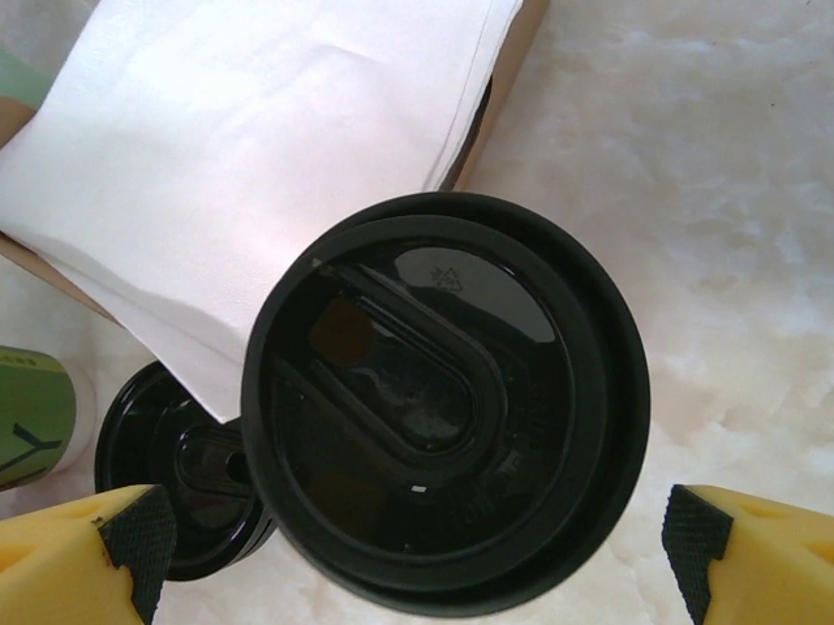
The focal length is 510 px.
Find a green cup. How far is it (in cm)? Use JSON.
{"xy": [26, 422], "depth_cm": 22.3}
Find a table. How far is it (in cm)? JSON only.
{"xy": [730, 195], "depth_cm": 20.1}
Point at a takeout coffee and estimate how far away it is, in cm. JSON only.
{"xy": [443, 405], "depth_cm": 9.8}
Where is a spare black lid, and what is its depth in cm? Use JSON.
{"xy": [176, 483], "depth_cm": 22.9}
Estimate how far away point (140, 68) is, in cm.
23.1
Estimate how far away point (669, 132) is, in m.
0.210
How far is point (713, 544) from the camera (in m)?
0.079
